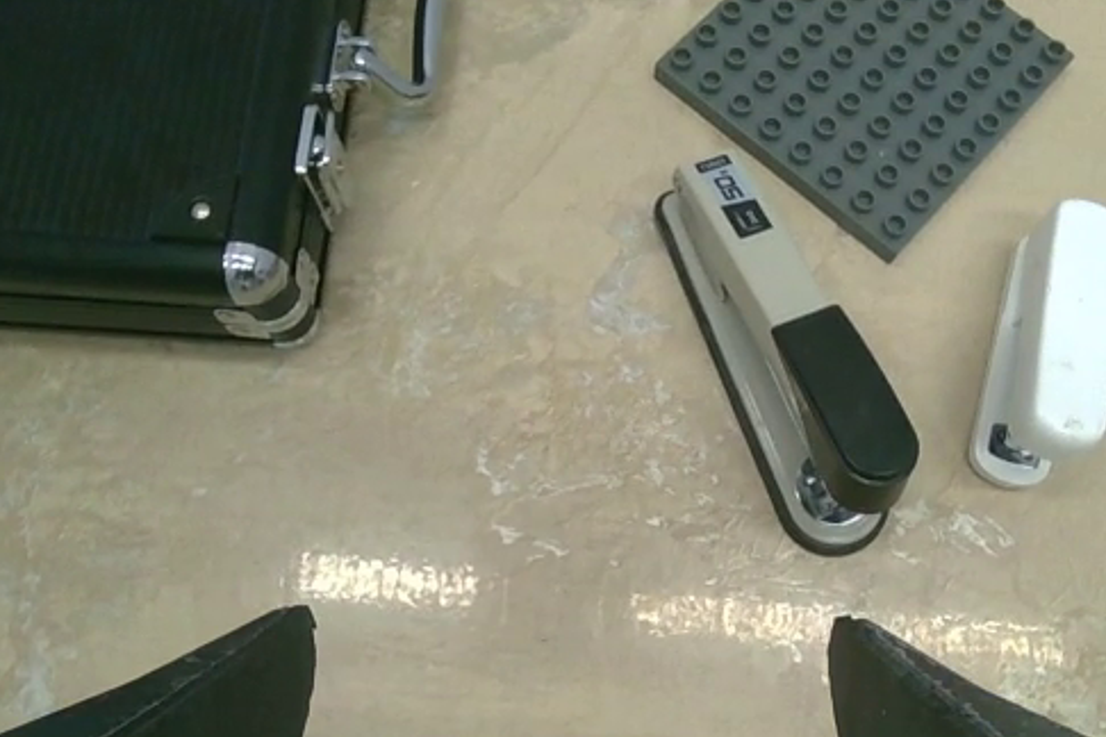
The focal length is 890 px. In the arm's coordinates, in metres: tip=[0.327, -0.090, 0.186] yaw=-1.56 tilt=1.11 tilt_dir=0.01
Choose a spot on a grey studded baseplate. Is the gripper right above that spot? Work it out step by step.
Grey studded baseplate: at (861, 64)
Spot straight below the gripper: (583, 683)
Error right in the image ~ 0.113 m
Error up in the image ~ 0.252 m
Image right, in the arm's axes = (cos(yaw), sin(yaw)) = (cos(-1.56), sin(-1.56)) = (0.011, -1.000)
Image up, in the arm's axes = (-sin(yaw), cos(yaw)) = (1.000, 0.011)
Move = error right * image right + error up * image up = 0.113 * (0.011, -1.000) + 0.252 * (1.000, 0.011) = (0.253, -0.110) m
New position = tip + move = (0.327, -0.090) + (0.253, -0.110) = (0.580, -0.200) m
Length of the move = sqrt(0.253**2 + (-0.110)**2) = 0.276 m
Lined up (within 0.02 m)? 0.276 >= 0.02, so no
